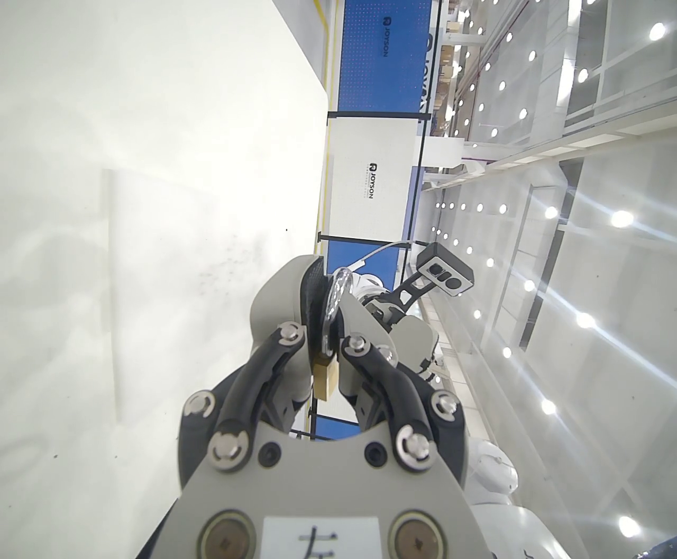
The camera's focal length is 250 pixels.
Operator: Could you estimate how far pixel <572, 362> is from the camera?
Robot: about 3.46 m
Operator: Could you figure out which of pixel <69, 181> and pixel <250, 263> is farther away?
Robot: pixel <250, 263>
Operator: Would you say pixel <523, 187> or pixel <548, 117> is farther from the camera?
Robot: pixel <523, 187>
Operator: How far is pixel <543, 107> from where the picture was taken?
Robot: about 3.97 m
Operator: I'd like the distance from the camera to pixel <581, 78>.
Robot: about 3.41 m
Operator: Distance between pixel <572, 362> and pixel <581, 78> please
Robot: about 4.32 m
